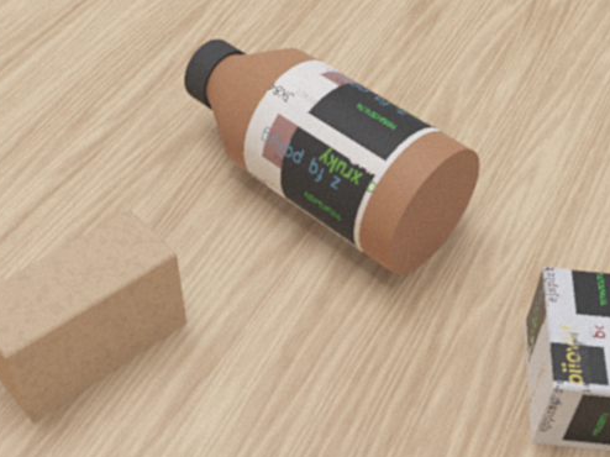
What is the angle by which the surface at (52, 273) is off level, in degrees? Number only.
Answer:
0
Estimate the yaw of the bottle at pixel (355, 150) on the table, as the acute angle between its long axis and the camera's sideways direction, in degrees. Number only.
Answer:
43
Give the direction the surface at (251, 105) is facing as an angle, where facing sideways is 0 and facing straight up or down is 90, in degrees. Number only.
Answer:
44
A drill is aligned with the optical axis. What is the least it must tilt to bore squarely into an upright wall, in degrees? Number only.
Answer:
47
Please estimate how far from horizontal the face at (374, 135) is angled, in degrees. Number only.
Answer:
14
